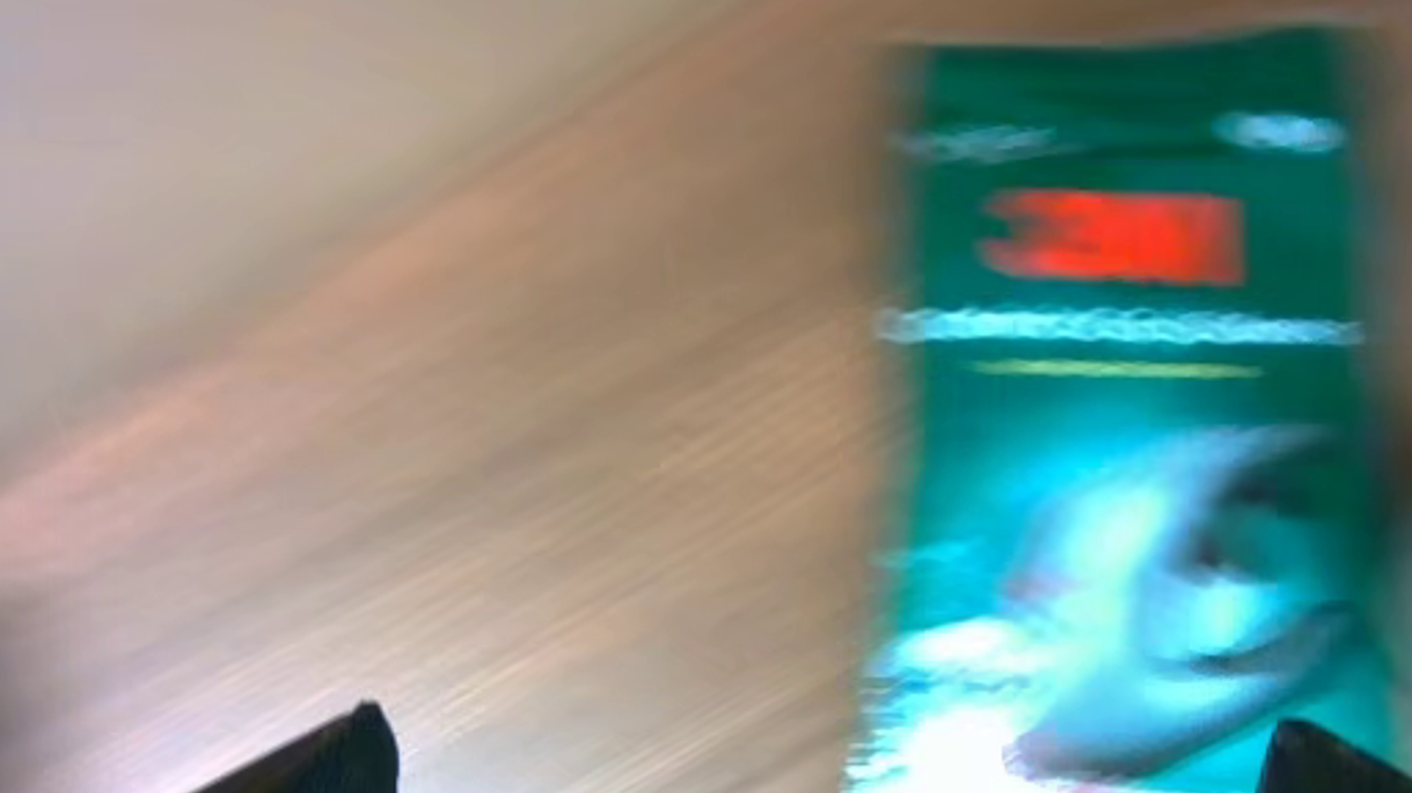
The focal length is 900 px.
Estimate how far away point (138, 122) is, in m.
0.26
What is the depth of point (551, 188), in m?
0.33
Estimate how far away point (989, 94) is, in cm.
29.3
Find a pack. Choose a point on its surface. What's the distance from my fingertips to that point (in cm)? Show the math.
Where the fingertips would meet: pixel (826, 760), depth ≈ 9.5 cm
Pack: pixel (1127, 568), depth ≈ 24.4 cm
Forward = object depth - fingertip depth = 24.4 - 9.5 = 14.9 cm
Right of the fingertips ≈ 8.2 cm
Down from the fingertips ≈ 0.2 cm
Distance = √(forward² + right² + down²) = √(14.9² + 8.2² + 0.2²) = 17.0 cm
